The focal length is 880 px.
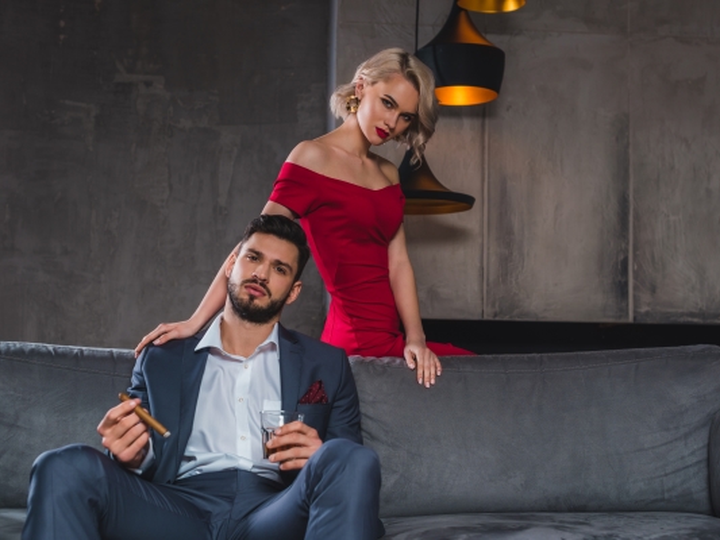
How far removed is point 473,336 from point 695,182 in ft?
4.88

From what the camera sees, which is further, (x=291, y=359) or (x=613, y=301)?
(x=613, y=301)

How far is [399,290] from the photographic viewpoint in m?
3.08

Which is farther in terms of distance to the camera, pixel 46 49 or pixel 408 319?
pixel 46 49

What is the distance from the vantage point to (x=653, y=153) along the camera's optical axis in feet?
16.0

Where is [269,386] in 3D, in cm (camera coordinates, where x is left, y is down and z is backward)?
(25, 32, -243)

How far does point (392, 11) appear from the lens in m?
4.67

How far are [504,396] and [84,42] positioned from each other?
4092 millimetres

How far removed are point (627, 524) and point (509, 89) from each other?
289 centimetres

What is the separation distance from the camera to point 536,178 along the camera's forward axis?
15.7 feet

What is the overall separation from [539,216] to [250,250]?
8.59 feet

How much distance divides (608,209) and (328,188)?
2.39m

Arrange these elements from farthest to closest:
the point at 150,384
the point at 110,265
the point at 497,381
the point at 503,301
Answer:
the point at 110,265
the point at 503,301
the point at 497,381
the point at 150,384

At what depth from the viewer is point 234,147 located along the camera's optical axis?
18.6 feet

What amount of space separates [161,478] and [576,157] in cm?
328

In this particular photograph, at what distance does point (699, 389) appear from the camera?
2803mm

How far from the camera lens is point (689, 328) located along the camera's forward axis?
16.4ft

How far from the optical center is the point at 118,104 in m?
5.64

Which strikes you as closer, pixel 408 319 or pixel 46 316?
pixel 408 319

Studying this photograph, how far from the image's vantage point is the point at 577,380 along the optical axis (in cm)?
280

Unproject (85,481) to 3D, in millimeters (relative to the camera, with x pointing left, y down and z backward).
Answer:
(580, 447, -1870)

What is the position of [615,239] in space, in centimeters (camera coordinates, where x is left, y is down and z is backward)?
(-139, -17, -483)

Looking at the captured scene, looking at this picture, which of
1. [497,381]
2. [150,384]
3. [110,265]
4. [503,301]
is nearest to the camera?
[150,384]
